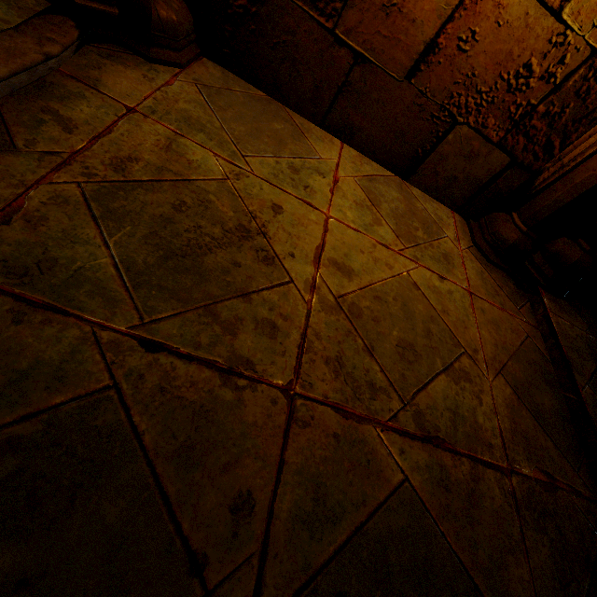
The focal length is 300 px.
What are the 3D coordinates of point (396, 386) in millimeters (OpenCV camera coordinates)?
(448, 402, 1360)

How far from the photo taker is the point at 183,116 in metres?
1.64

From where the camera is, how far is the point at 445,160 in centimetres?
231

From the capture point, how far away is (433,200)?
8.40 ft

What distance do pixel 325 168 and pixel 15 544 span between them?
2.14 meters

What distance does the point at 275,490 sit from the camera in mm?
937

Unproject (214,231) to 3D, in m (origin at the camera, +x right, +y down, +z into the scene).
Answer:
(-0.38, -0.30, 1.34)

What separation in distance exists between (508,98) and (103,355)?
2666mm

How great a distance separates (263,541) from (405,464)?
0.62 meters

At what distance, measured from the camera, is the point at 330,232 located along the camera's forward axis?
1708 millimetres

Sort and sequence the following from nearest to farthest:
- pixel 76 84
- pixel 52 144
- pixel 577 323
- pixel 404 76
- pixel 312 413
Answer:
1. pixel 312 413
2. pixel 52 144
3. pixel 76 84
4. pixel 404 76
5. pixel 577 323

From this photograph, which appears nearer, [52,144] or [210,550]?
[210,550]

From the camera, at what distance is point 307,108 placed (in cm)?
221

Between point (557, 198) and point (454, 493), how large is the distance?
2147mm

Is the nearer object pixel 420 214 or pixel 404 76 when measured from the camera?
pixel 404 76

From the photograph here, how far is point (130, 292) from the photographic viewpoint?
104 cm

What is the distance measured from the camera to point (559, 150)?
2.12 meters

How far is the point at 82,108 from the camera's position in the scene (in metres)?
1.36

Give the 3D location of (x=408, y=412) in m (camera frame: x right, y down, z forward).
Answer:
(0.48, 0.50, 1.31)

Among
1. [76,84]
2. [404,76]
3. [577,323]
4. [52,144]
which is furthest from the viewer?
[577,323]

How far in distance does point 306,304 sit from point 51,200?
1045mm

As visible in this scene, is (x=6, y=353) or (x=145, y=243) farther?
(x=145, y=243)

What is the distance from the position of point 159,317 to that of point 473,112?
2.36 m
